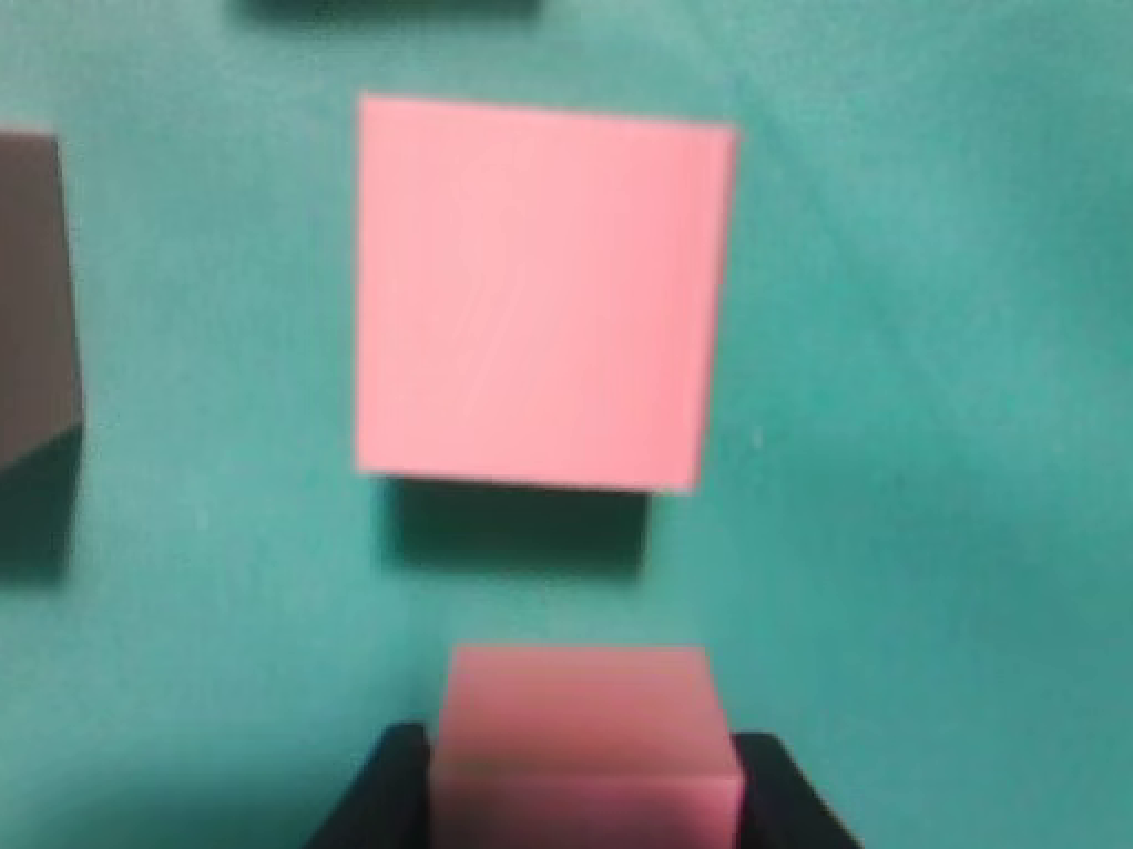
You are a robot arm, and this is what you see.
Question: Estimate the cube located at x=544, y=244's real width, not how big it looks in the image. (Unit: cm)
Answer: Looks like 2.9 centimetres.

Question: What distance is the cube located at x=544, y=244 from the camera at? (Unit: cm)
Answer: Depth: 8.7 centimetres.

